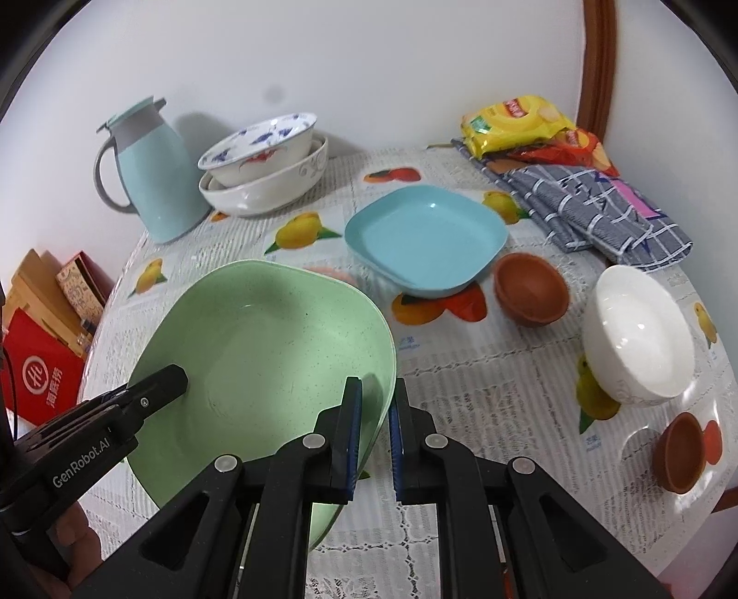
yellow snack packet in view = Yes.
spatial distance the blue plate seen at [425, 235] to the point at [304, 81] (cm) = 35.1
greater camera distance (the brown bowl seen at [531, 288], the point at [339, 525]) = brown bowl seen at [531, 288]
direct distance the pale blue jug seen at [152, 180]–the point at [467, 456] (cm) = 47.4
